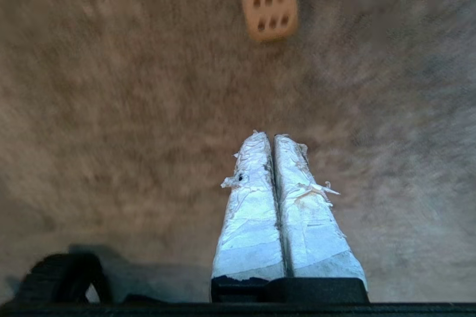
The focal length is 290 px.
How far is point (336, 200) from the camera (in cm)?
41.9
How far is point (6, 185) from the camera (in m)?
0.43
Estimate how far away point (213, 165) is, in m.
0.40
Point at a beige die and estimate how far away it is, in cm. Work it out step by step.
Position in the image: (270, 17)
Edges: (245, 20), (297, 20)
Span in pixels = 297 − 245 = 52 px
True span ≈ 5.1 cm
Depth = focal length × true span / span in pixels = 290 × 5.1 / 52 = 28.4 cm
